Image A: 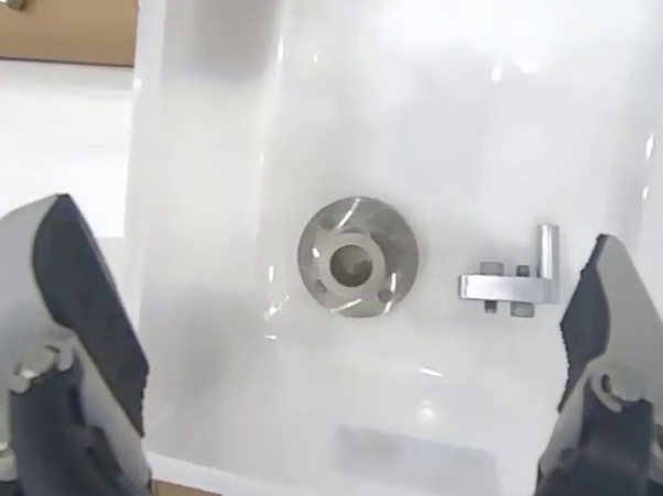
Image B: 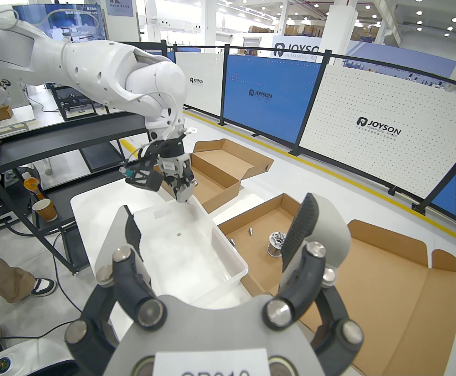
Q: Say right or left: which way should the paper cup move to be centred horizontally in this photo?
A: right
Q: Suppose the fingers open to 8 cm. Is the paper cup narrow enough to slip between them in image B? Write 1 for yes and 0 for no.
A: 0
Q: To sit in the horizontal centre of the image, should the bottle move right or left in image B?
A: right
